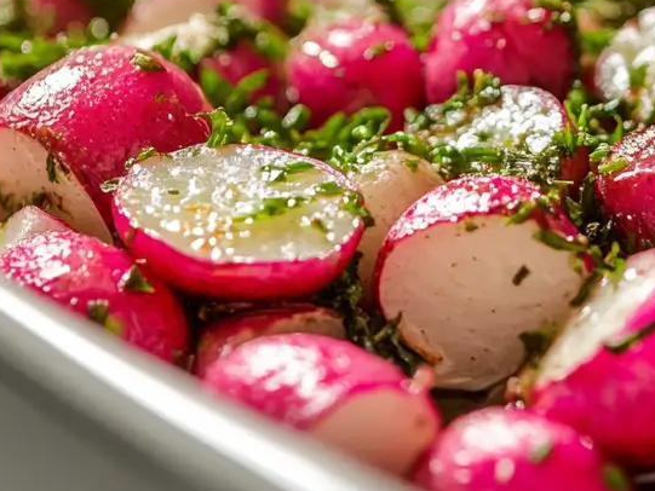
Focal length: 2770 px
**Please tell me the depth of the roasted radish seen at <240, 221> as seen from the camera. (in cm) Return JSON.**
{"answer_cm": 33.8}

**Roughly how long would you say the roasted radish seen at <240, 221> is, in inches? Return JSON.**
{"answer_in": 1.2}

